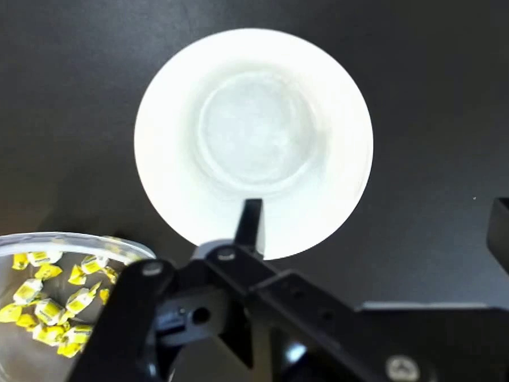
Query: Ignore everything else; how wide is the white bowl located at (255,129)?
Result: 16.3 centimeters
Query: Compute the depth of the white bowl located at (255,129) in camera coordinates.
Result: 35.7 centimeters
